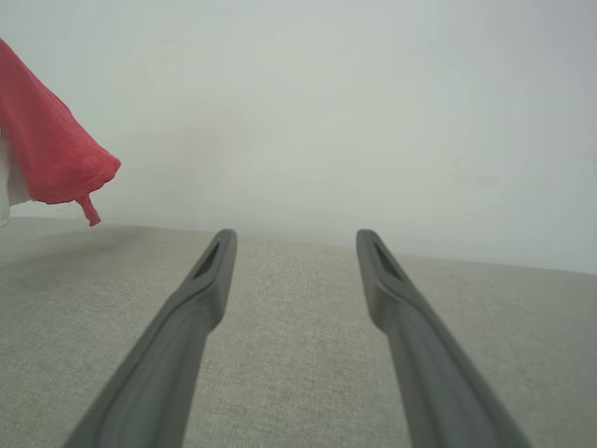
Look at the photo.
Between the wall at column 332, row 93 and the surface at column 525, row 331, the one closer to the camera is the surface at column 525, row 331.
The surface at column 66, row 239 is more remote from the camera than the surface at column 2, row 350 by 0.190 metres.
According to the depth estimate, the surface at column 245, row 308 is 0.288 metres from the camera.
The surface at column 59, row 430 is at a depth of 0.184 metres.
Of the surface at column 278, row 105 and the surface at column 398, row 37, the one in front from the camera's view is the surface at column 398, row 37.
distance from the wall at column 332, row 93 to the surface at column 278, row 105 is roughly 0.093 metres
